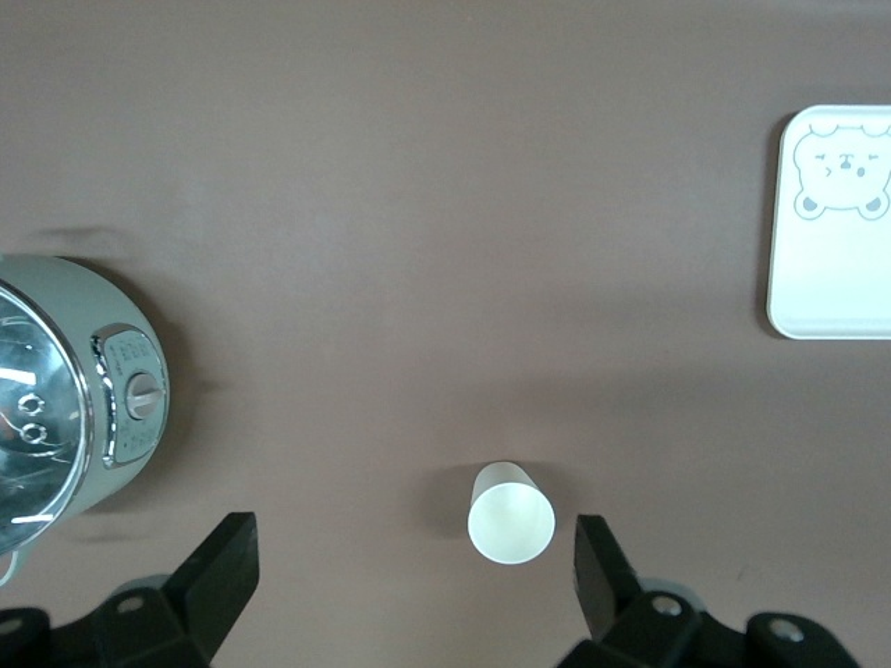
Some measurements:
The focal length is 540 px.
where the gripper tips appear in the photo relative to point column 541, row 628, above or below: above
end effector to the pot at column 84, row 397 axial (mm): 251
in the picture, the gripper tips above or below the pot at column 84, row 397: below
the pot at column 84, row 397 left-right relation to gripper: left
